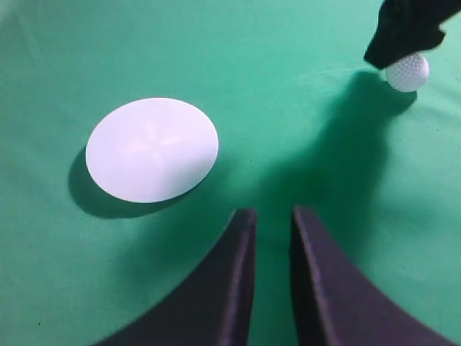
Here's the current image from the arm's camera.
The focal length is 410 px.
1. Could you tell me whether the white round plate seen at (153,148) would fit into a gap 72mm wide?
No.
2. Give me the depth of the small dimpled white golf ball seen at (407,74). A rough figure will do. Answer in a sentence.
I'd estimate 387mm.
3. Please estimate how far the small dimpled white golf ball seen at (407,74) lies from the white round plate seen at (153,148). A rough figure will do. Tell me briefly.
Just about 247mm.
